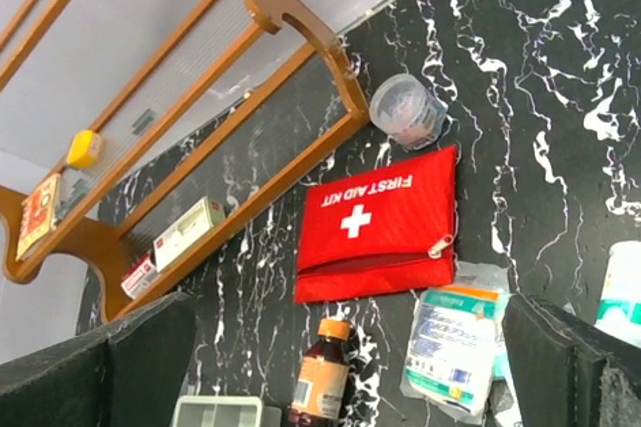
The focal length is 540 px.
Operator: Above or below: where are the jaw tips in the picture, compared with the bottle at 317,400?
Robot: above
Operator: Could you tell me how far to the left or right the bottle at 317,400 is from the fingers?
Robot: 1.7 inches left
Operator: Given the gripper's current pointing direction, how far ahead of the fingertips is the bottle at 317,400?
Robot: 4.5 inches
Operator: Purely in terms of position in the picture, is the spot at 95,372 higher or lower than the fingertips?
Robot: lower
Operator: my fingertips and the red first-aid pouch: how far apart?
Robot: 14.1 inches
